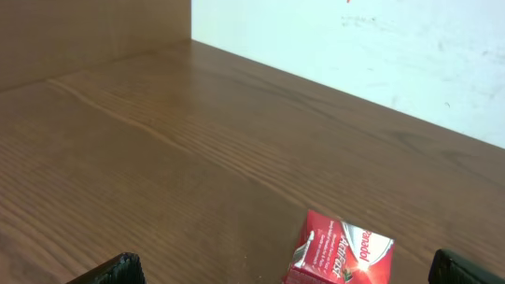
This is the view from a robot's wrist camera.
Is the red box @ x=340, y=266 neither right of the centre nor in the exact middle of the photo?
No.
Starting from the centre of the picture, which direction leads toward the red box @ x=340, y=266, right or left?
Right.
